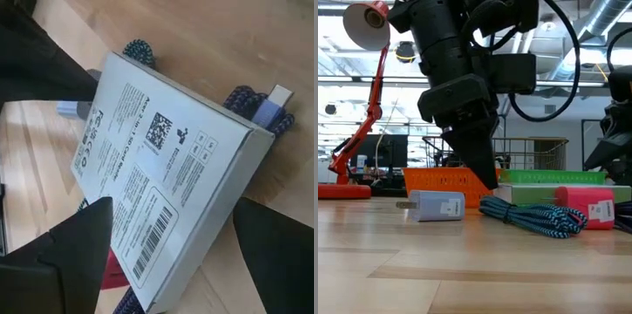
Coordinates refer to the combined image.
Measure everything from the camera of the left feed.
The white printed card pack at (164, 175) is how far from the camera (meters)? A rough figure will do. Return JSON. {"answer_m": 0.11}
How far do you have to raise or lower the gripper, in its own frame, to point straight at the white printed card pack at (164, 175) (meters)? A rough figure will do. Return JSON. Use signs: + is down. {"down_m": -0.01}
